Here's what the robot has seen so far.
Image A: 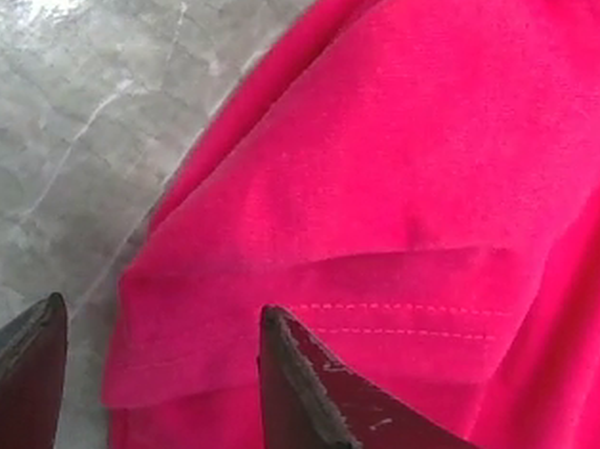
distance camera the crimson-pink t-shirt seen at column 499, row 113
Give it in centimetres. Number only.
16.1
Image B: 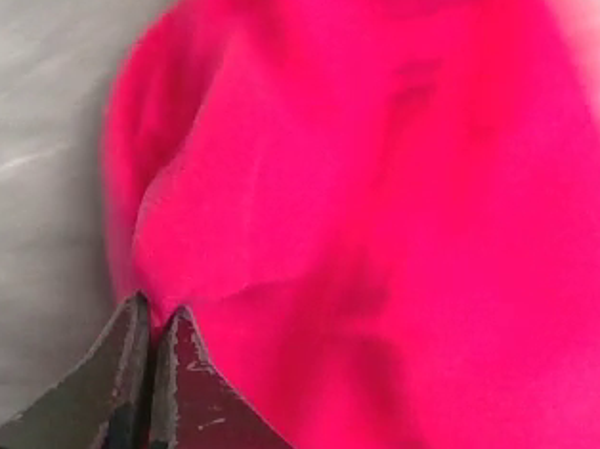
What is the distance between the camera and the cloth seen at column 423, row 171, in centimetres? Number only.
25.2
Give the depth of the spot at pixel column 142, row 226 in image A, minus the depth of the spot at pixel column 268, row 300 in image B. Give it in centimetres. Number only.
-5.0
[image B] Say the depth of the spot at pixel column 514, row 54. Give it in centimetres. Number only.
26.3
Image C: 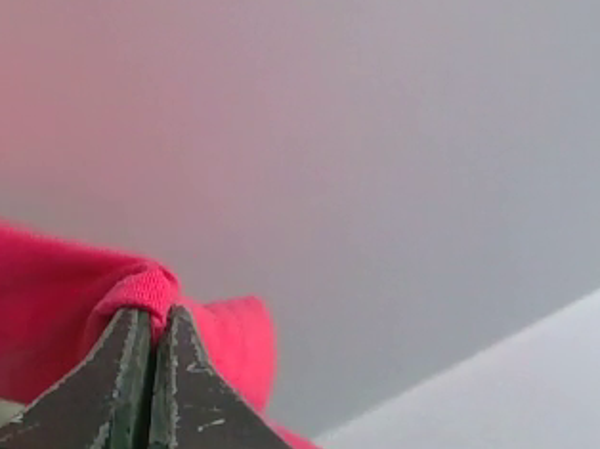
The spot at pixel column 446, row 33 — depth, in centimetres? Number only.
67.8
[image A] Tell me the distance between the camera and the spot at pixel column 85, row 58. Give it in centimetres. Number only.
16.3
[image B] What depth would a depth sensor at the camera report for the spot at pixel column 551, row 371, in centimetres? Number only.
26.5
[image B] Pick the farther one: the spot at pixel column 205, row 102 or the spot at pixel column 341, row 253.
spot at pixel column 341, row 253
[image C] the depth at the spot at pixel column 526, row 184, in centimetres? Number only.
84.7
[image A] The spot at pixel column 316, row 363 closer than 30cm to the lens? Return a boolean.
true
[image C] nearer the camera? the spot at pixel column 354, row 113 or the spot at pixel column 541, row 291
spot at pixel column 354, row 113
